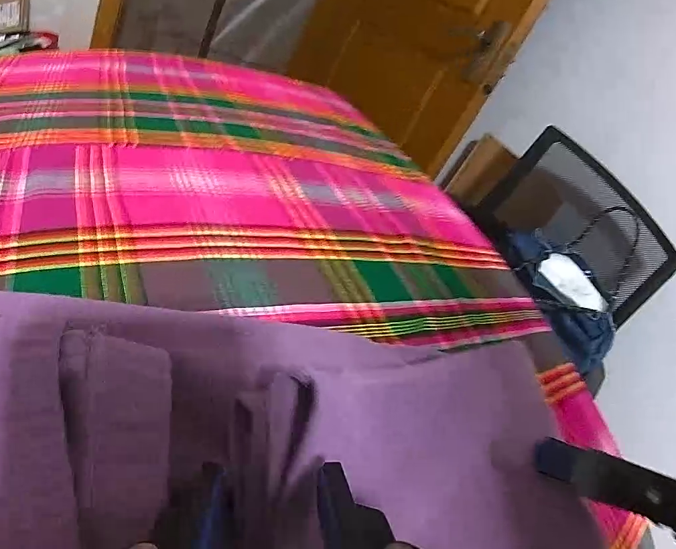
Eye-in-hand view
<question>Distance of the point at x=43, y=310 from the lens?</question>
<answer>About 11.6cm.</answer>
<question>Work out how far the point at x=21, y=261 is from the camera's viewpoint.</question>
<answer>About 15.1cm.</answer>
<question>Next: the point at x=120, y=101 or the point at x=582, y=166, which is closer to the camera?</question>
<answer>The point at x=120, y=101.</answer>
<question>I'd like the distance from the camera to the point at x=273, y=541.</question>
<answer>About 10.1cm.</answer>
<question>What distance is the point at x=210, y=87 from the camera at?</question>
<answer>About 41.9cm.</answer>
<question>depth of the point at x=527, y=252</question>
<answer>About 74.0cm.</answer>
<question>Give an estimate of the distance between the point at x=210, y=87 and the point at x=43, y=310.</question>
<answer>About 38.1cm.</answer>
